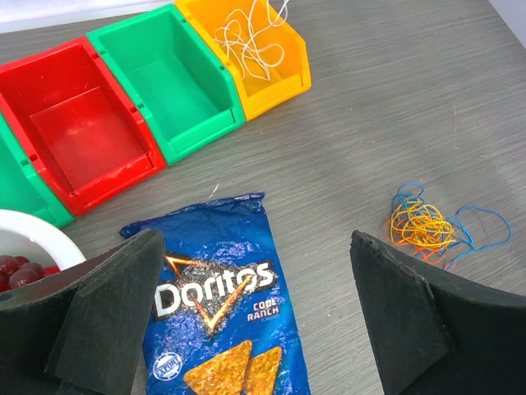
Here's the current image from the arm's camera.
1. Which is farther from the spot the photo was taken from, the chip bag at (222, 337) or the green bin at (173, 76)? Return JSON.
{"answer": "green bin"}
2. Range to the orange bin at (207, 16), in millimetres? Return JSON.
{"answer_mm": 472}
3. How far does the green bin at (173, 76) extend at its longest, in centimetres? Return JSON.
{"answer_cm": 18.4}
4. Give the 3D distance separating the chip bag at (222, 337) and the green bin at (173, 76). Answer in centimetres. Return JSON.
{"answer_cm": 36.5}
